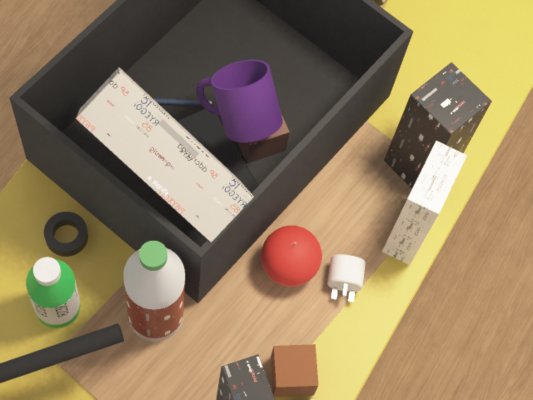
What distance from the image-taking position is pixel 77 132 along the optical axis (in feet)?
4.929

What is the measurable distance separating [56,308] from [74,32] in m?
1.108

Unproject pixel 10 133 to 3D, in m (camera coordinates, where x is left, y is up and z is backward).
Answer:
(0.503, 0.130, -2.222)

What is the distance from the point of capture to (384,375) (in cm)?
208.8

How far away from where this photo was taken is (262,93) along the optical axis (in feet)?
4.527

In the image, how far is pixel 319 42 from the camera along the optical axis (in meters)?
1.569

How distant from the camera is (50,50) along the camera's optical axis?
7.550 ft

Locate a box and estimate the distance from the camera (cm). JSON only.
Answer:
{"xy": [164, 154], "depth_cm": 125.5}

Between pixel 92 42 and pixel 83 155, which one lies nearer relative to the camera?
pixel 83 155

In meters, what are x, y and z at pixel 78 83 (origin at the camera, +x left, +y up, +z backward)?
(0.239, 0.148, -1.442)

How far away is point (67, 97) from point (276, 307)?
0.377 metres

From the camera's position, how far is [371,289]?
1453 millimetres

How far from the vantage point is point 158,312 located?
1.294 m

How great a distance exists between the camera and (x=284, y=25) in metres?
1.592

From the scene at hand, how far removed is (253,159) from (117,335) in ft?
1.113

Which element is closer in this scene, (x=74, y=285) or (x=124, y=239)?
(x=74, y=285)

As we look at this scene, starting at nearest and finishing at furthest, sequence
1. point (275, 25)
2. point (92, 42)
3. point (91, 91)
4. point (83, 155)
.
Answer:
1. point (83, 155)
2. point (92, 42)
3. point (91, 91)
4. point (275, 25)

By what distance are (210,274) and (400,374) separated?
821 millimetres
